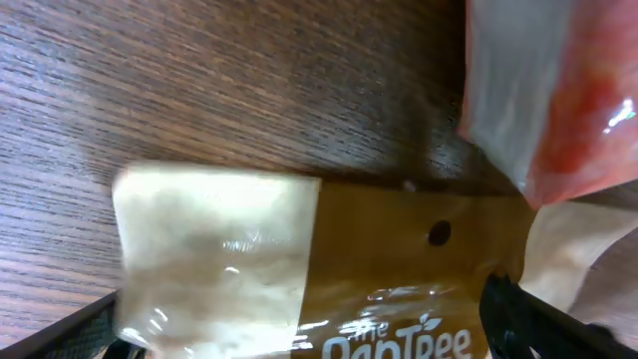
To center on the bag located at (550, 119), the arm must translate right.
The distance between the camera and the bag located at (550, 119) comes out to 5.3 cm.
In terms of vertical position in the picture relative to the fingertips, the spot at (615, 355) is further down.
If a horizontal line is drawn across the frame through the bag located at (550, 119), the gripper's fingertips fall below it.
